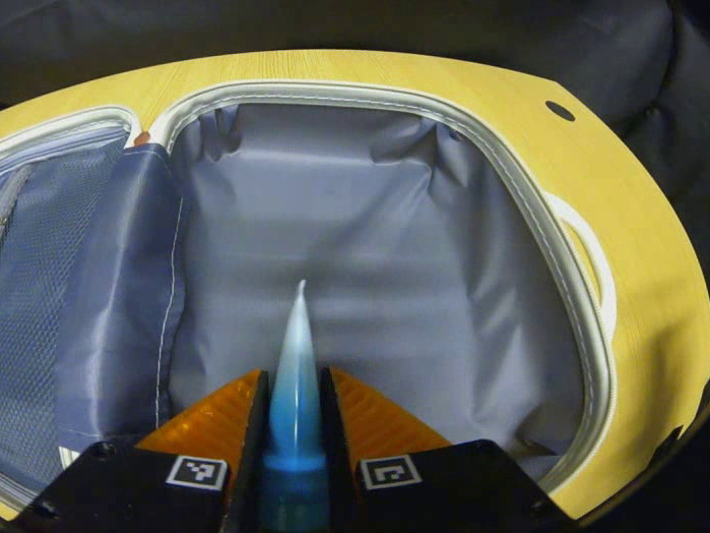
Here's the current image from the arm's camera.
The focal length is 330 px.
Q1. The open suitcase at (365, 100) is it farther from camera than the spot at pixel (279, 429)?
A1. Yep.

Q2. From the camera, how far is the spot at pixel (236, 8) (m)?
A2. 0.242m.

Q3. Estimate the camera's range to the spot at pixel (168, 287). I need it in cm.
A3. 12.8cm.

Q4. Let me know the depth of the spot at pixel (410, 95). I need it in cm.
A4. 18.5cm.

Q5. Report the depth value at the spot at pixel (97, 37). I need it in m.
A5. 0.199m.

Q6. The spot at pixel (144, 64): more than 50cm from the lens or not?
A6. Nope.

